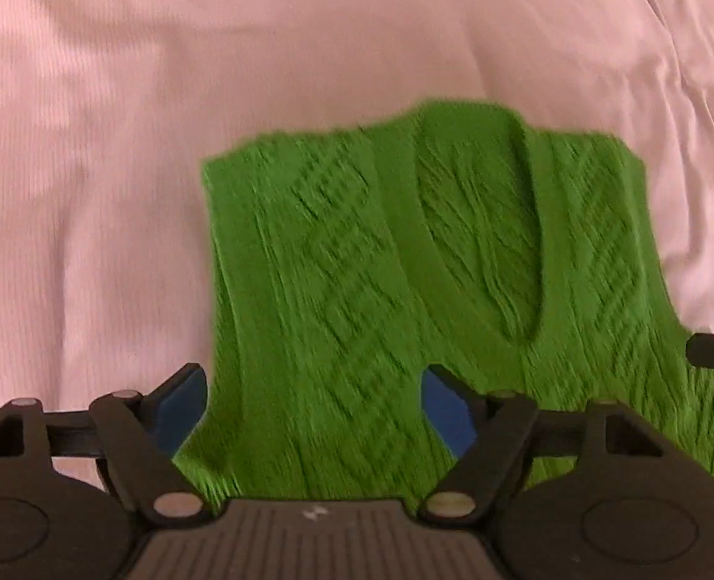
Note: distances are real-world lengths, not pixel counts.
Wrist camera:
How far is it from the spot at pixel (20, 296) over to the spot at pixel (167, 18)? ~0.191 meters.
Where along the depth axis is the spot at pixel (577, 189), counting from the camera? ~0.280 meters.
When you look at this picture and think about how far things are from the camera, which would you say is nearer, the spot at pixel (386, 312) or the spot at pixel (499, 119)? The spot at pixel (386, 312).
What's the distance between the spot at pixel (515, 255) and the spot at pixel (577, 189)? ~0.073 meters.
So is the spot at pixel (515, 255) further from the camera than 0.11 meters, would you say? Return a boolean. True
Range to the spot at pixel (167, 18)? ~0.241 meters.
